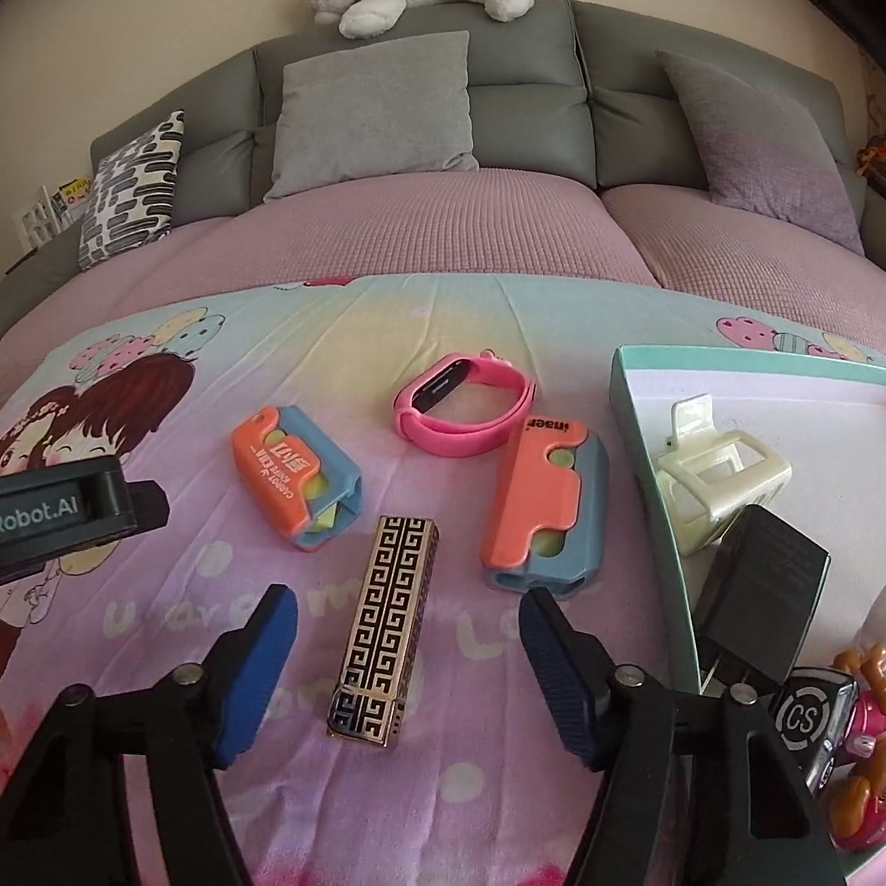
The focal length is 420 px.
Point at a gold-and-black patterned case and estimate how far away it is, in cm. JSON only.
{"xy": [371, 687], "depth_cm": 11.7}
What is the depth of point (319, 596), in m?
0.153
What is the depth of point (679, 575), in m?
0.101
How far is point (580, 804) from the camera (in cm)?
9.0
